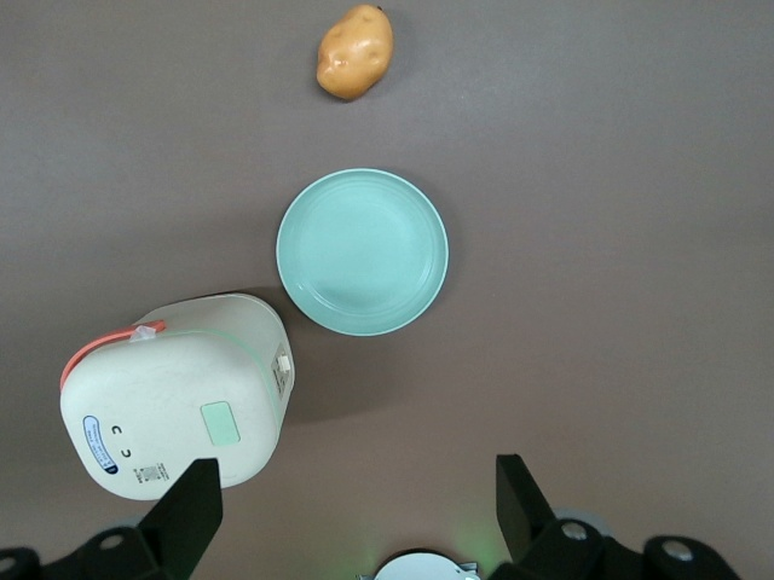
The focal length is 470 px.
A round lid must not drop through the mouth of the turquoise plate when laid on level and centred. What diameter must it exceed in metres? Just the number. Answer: 0.186
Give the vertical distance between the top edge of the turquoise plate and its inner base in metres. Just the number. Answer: 0.015
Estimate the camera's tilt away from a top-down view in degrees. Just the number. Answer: 17
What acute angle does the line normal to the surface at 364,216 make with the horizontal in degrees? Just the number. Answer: 89
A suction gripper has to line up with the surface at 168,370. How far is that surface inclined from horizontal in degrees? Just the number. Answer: 14
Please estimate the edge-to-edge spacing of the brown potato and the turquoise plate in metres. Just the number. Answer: 0.072
